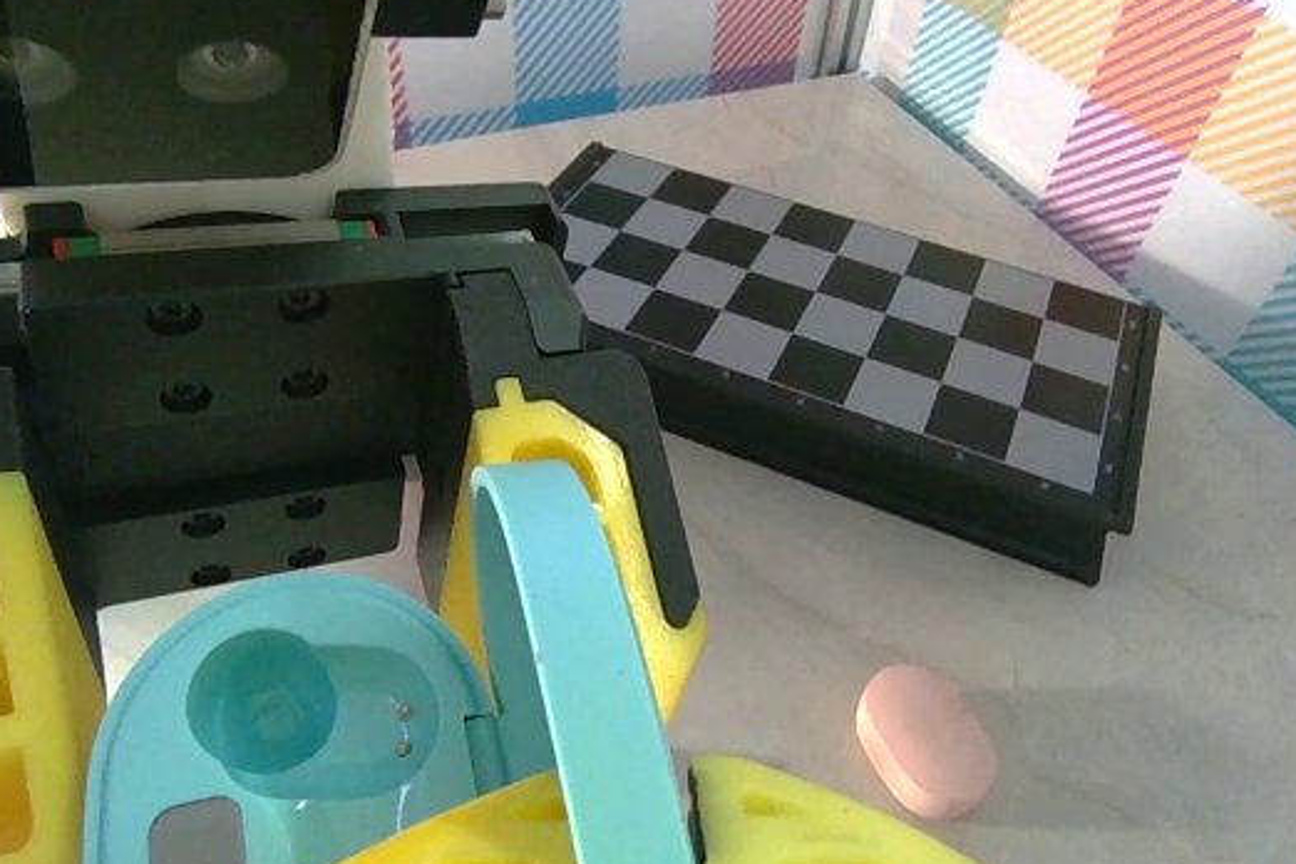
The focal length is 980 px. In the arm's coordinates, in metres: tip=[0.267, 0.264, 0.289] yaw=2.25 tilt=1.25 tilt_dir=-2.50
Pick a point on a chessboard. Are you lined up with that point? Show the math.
Chessboard: pixel (942, 386)
Going straight down, the gripper lands at: (651, 813)
Offset right in the image ≈ 0.174 m
Offset up in the image ≈ 0.326 m
Image right, in the arm's axes = (cos(yaw), sin(yaw)) = (cos(2.25), sin(2.25)) = (-0.628, 0.778)
Image up, in the arm's axes = (-sin(yaw), cos(yaw)) = (-0.778, -0.628)
Move = offset right · image right + offset up · image up = 0.174 · (-0.628, 0.778) + 0.326 · (-0.778, -0.628) = (-0.363, -0.069) m
Target = tip + move = (0.267, 0.264) + (-0.363, -0.069) = (-0.096, 0.195) m
Length of the move = √((-0.363)² + (-0.069)²) = 0.369 m
Lined up (within 0.02 m)? 0.369 ≥ 0.02, so no
